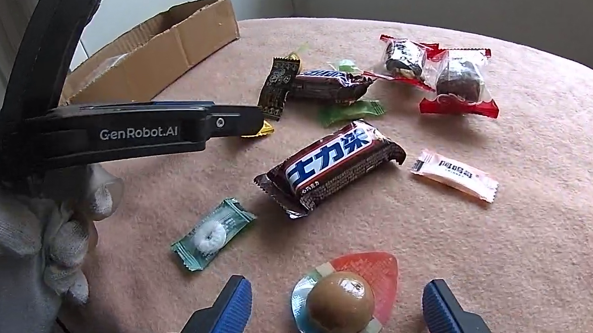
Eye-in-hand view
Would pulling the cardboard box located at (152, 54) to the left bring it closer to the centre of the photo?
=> no
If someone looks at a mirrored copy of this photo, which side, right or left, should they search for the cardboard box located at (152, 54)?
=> right
